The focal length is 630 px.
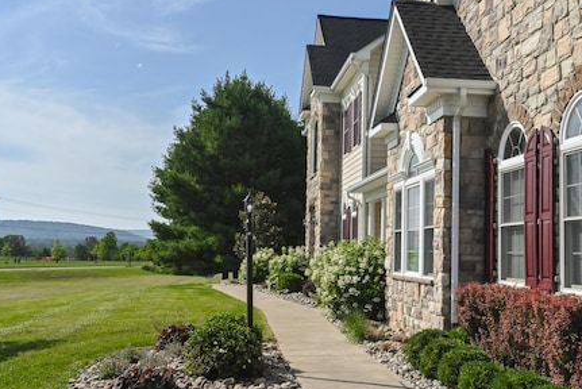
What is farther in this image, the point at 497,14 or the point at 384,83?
the point at 384,83

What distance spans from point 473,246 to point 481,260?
0.22 metres

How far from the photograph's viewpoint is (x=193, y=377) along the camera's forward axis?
746 centimetres

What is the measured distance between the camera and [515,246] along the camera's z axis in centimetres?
815

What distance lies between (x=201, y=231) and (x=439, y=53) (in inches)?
995

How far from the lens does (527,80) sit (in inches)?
310

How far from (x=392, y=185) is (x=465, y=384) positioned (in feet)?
17.9

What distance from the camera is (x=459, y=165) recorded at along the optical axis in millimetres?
8937

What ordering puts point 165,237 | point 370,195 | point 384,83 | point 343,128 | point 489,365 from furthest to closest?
point 165,237
point 343,128
point 370,195
point 384,83
point 489,365

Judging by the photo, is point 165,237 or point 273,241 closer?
point 273,241

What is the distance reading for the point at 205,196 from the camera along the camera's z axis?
3316 cm

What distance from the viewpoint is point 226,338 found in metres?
7.55

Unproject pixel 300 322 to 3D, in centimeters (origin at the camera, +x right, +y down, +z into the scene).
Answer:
(19, 254, 1251)

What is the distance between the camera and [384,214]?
49.5 feet

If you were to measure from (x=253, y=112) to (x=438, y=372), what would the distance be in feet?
90.2

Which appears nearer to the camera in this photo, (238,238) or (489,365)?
(489,365)

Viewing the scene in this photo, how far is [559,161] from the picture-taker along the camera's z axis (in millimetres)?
6983

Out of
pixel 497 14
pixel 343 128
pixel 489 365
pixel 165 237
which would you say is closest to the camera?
pixel 489 365

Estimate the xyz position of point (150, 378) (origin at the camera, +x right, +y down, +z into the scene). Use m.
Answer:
(-1.43, 1.87, 6.36)

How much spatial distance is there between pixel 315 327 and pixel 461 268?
12.6 feet

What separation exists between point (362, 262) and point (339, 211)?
775 centimetres

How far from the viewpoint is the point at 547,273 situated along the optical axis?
7061mm

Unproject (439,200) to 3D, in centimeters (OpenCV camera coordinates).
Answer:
(214, 9, 907)
